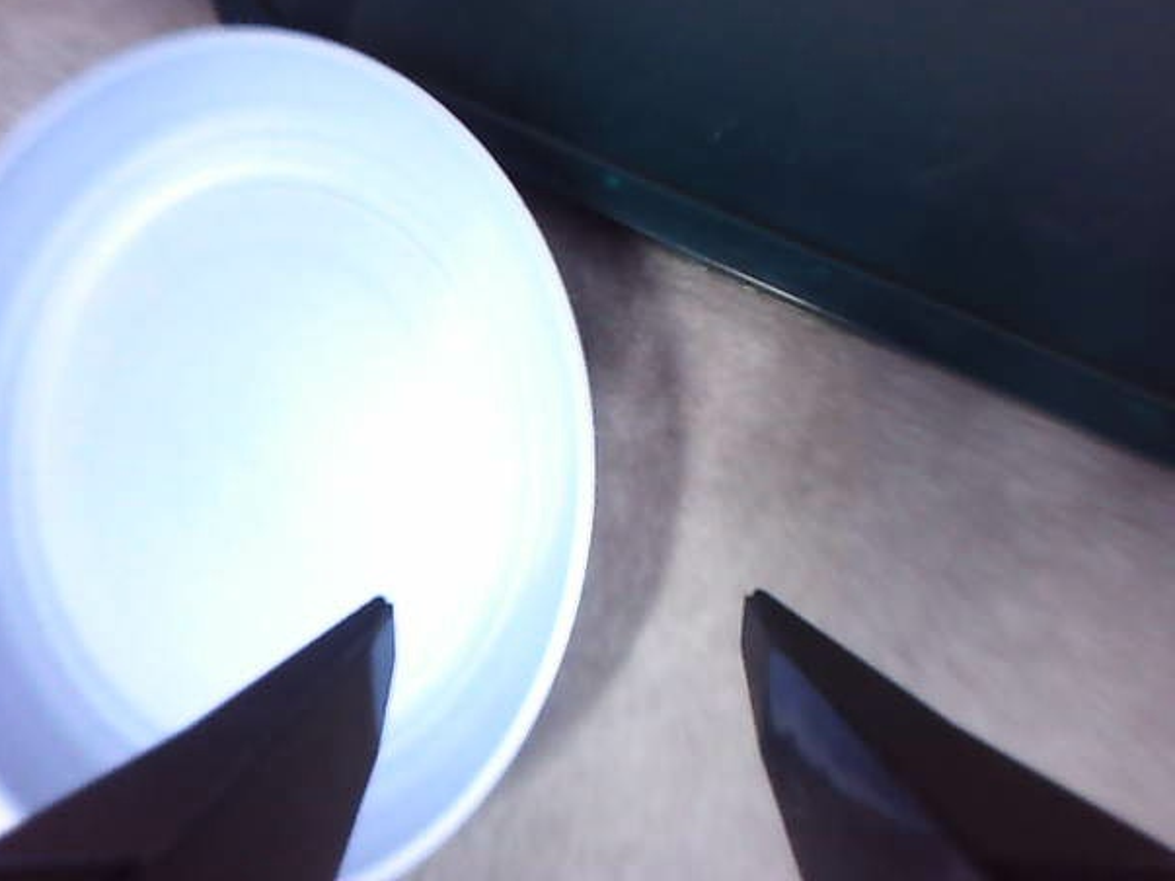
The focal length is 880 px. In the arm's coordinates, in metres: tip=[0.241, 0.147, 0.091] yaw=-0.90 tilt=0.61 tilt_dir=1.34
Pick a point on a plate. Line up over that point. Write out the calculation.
Plate: pixel (260, 373)
Going straight down, the gripper lands at: (692, 582)
Offset right in the image ≈ -0.112 m
Offset up in the image ≈ 0.047 m
Image right, in the arm's axes = (cos(yaw), sin(yaw)) = (cos(-0.90), sin(-0.90)) = (0.622, -0.783)
Image up, in the arm's axes = (-sin(yaw), cos(yaw)) = (0.783, 0.622)
Move = offset right * image right + offset up * image up = -0.112 * (0.622, -0.783) + 0.047 * (0.783, 0.622) = (-0.033, 0.117) m
New position = tip + move = (0.241, 0.147) + (-0.033, 0.117) = (0.208, 0.264) m
Distance to move = sqrt((-0.033)^2 + 0.117^2) = 0.122 m
Lined up already (within 0.02 m)? 0.122 >= 0.02, so no
